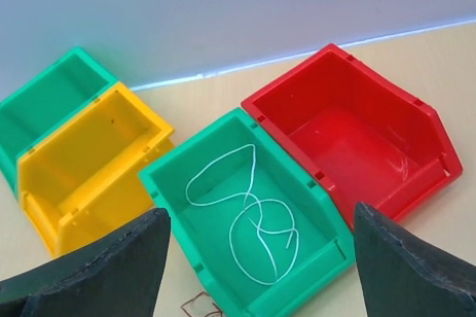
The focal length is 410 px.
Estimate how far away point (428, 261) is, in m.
0.091
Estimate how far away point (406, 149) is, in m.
0.407
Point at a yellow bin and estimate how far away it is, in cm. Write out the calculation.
Pixel: (79, 180)
Edge pixels: (33, 222), (164, 121)
Size in the image = sqrt((164 - 33)^2 + (222 - 121)^2) = 165 px
True size: about 18.2 cm
Distance = focal length * true size / size in the image = 410 * 18.2 / 165 = 45.2 cm
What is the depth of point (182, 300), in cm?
38.9
